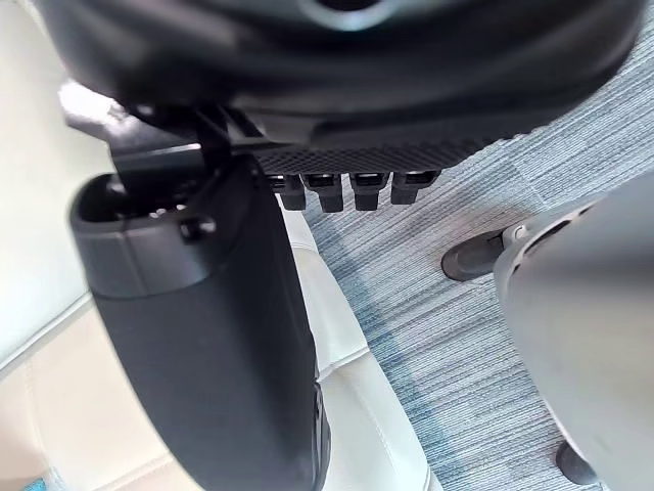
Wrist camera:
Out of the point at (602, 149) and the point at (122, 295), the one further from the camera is the point at (602, 149).
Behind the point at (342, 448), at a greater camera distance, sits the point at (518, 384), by 21 cm.
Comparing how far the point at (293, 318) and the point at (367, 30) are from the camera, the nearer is the point at (367, 30).
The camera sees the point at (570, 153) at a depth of 51 cm.
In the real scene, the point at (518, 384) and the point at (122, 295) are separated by 64 cm, point to point.
